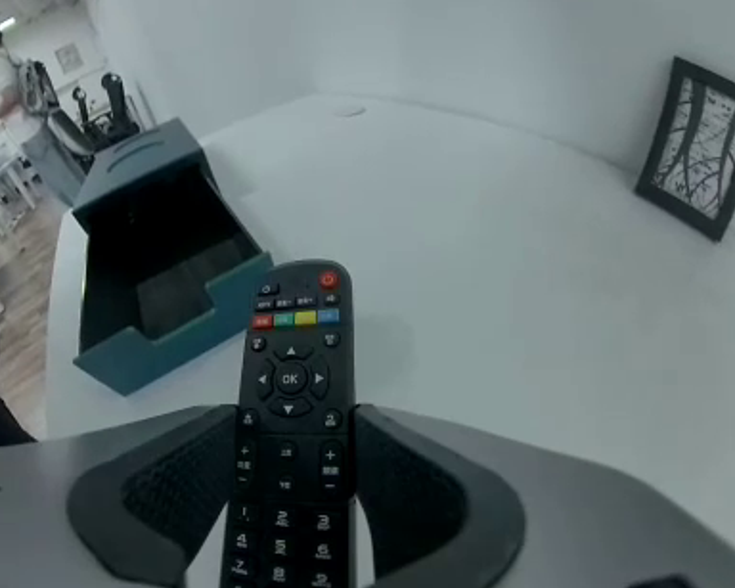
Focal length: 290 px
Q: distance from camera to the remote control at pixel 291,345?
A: Approx. 109 mm
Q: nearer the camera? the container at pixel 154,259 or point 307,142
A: The container at pixel 154,259
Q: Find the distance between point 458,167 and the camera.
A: Approx. 307 mm
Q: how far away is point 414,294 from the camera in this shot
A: Approx. 201 mm
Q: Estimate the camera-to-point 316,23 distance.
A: Approx. 455 mm
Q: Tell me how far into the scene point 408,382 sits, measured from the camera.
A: Approx. 163 mm
